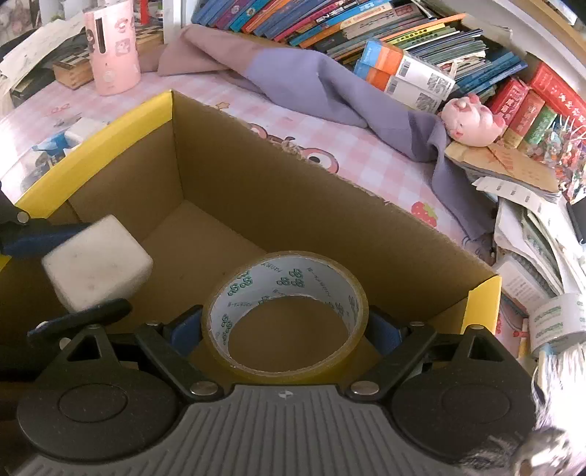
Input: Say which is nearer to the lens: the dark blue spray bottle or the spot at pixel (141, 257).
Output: dark blue spray bottle not visible
Input: Looking at this photo, what's the depth of the spot at pixel (460, 295) (centimetres)?
Output: 14 cm
Input: Let me know the depth of the spot at pixel (300, 159). Give it in centimetres.
Output: 14 cm
Input: Where in the image can you see the pink cup?
Output: (111, 45)
Input: Please determine how far apart the spot at pixel (266, 348) and the purple cloth at (322, 84) are. Give it in centimetres.
Output: 36 cm
Input: Locate the pig toy and estimate the distance from the camera (centimetres).
Output: (470, 119), 28 cm
